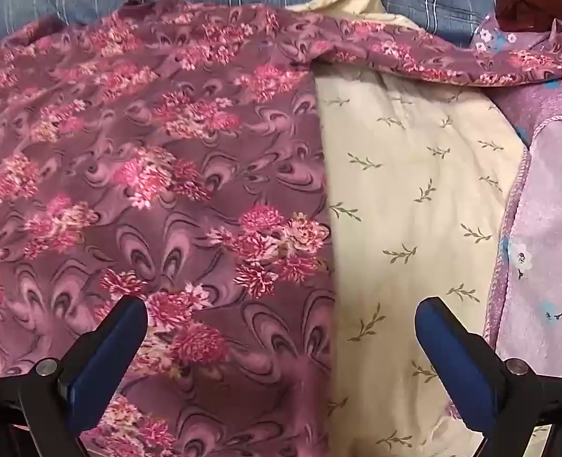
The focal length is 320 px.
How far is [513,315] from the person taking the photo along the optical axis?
191mm

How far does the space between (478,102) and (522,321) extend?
23.1cm

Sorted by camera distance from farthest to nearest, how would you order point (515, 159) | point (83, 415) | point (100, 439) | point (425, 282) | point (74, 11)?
point (74, 11) → point (515, 159) → point (425, 282) → point (100, 439) → point (83, 415)

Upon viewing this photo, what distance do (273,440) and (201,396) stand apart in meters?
0.041

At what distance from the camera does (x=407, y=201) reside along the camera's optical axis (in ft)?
0.727

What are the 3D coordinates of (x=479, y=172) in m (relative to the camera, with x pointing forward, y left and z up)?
(0.239, -0.170, 0.045)

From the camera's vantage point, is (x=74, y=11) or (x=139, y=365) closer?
(x=139, y=365)

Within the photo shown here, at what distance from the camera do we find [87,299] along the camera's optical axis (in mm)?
147

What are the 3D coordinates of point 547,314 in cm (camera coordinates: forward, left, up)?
(18.4, -20.6, -7.2)

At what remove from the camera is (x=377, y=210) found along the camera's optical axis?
0.217 metres

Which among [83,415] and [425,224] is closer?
[83,415]

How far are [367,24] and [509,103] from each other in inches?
7.47

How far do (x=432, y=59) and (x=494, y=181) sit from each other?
0.516 ft

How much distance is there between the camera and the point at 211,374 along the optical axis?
0.466 feet

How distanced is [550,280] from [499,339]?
2.70 inches

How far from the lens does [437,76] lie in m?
0.288

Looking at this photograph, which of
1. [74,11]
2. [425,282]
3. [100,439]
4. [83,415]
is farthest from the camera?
[74,11]

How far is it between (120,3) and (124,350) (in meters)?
0.502

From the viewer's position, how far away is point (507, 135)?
0.845ft

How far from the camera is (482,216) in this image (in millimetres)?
221

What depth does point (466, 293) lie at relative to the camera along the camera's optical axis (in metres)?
0.196

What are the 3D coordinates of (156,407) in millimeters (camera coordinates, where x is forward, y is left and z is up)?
(130, 58, -86)

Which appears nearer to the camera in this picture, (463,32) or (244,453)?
(244,453)
